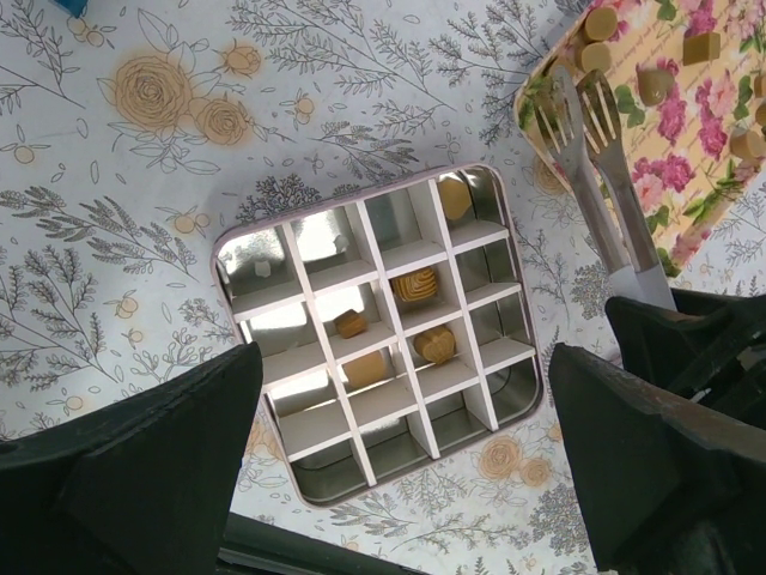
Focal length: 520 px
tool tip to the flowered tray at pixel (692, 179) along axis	0.275m.
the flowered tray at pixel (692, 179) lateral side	Right.
